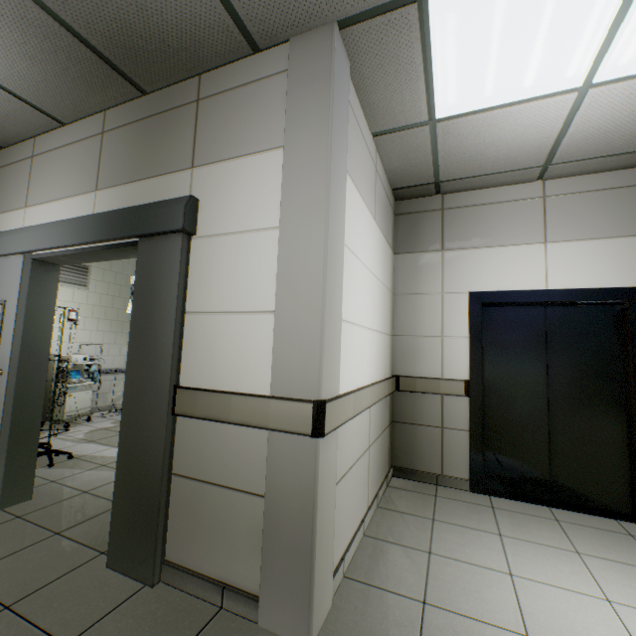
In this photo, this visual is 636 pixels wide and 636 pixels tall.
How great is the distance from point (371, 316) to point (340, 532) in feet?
5.25

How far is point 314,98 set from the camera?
6.00 feet

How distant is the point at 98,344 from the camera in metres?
5.98

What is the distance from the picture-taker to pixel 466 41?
1.91m

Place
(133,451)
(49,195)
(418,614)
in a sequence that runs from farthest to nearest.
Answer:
1. (49,195)
2. (133,451)
3. (418,614)

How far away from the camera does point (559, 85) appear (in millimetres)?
2199

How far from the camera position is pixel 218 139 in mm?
2119

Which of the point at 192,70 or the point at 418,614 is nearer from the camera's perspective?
the point at 418,614

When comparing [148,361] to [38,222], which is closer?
[148,361]

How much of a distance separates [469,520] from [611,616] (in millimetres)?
1029

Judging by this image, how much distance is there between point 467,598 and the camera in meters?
1.85

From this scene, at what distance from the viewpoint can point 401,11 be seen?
1762 millimetres

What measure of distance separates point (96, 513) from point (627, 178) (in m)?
5.70

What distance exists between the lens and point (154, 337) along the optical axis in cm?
204

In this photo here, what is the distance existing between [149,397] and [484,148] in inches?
134

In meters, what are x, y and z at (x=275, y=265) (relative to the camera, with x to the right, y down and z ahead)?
(-0.24, -0.30, 1.84)

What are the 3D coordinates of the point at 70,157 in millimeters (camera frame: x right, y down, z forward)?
(-2156, -1396, 2766)

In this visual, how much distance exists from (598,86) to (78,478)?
18.2 feet

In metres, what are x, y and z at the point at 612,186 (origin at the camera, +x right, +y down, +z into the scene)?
(2.92, -1.30, 3.15)

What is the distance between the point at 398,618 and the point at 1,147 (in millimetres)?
5138

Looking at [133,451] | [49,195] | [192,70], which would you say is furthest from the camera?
[49,195]

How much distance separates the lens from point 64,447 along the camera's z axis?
163 inches

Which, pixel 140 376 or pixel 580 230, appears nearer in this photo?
pixel 140 376
